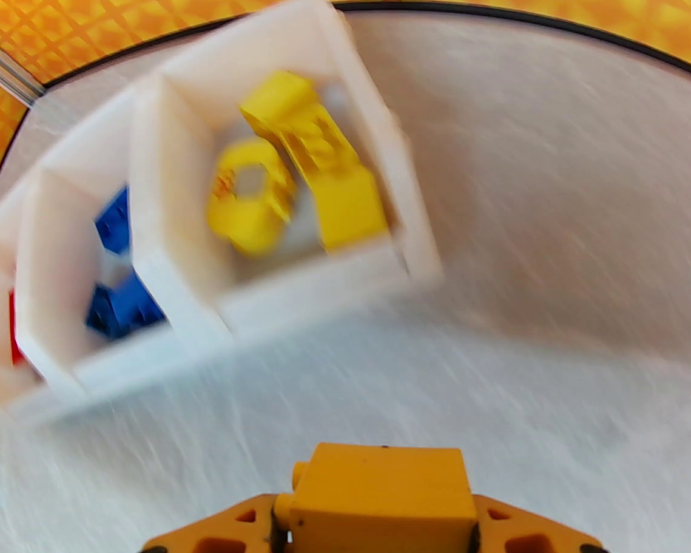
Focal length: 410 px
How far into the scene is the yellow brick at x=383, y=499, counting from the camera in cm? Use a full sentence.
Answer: The distance from the camera to the yellow brick at x=383, y=499 is 7.0 centimetres.
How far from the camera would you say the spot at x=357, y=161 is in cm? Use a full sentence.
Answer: The image puts the spot at x=357, y=161 at a depth of 21.6 centimetres.
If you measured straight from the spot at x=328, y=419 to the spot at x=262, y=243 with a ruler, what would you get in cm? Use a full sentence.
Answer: A string stretched from the spot at x=328, y=419 to the spot at x=262, y=243 would measure 10.3 centimetres.
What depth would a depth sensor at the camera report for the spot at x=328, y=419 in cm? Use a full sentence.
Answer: The spot at x=328, y=419 lies at roughly 20.9 centimetres from the camera.
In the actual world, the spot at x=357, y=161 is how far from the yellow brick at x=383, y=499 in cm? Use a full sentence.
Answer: The straight-line distance between the spot at x=357, y=161 and the yellow brick at x=383, y=499 is 18.0 centimetres.
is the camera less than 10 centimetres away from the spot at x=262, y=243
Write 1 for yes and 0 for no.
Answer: 0
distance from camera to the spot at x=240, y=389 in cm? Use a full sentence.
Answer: The spot at x=240, y=389 is at a depth of 22.6 centimetres.
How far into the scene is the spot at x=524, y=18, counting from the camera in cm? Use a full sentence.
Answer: In this image, the depth of the spot at x=524, y=18 is roughly 25.8 centimetres.
